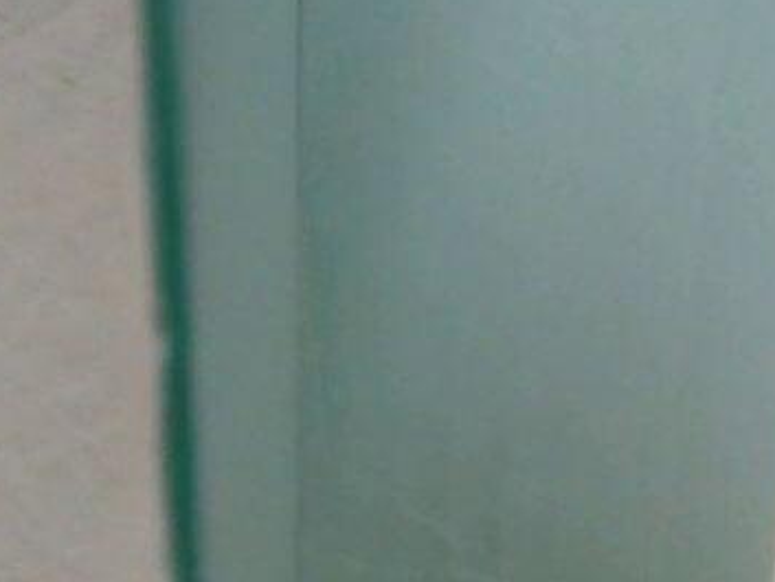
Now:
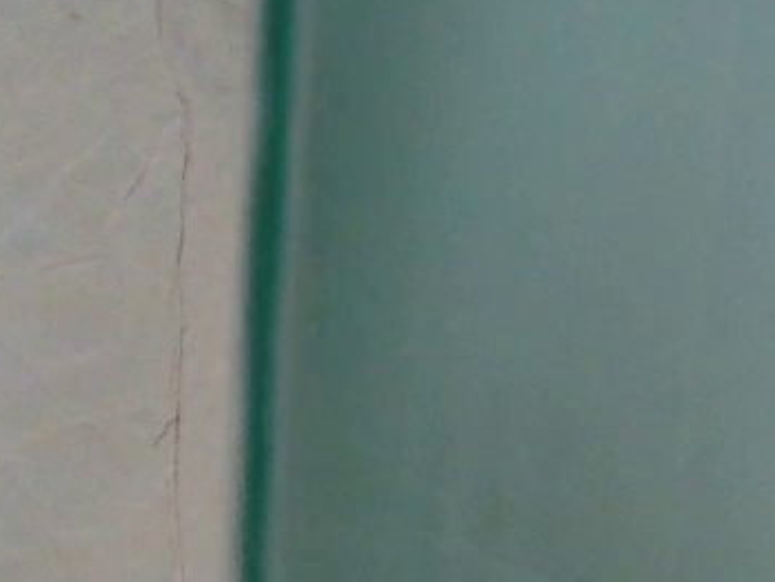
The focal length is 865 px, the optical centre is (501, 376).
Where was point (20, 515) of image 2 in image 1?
[28, 533]
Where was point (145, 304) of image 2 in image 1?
[139, 332]
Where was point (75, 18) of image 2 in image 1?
[69, 82]
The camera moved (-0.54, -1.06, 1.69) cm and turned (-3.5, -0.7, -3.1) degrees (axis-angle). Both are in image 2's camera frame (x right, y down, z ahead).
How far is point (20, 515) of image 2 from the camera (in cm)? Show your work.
Match in image 1: (28, 533)
Lens distortion: small
Corrected for the turn = (28, 533) rotated by (3.5, 0.7, 3.1) degrees = (39, 453)
Shift in y = 453 - 515 = -62 px
Pixels from centre = 453 - 376 = 77 px
Depth = (focal length · move down - pixels from centre · move ahead) / shift = (865 · (-1.06) - 77 · 1.69) / (-62) = (-916.9 - 130.13) / (-62) = -1047.03 / (-62) = 16.9 cm
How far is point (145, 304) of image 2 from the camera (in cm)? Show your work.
Match in image 1: (139, 332)
Lens distortion: small
Corrected for the turn = (139, 332) rotated by (3.5, 0.7, 3.1) degrees = (154, 260)
Shift in y = 260 - 304 = -44 px
Pixels from centre = 260 - 376 = -116 px
Depth = (focal length · move down - pixels from centre · move ahead) / shift = (865 · (-1.06) - (-116) · 1.69) / (-44) = (-916.9 - (-196.04)) / (-44) = -720.86 / (-44) = 16.4 cm
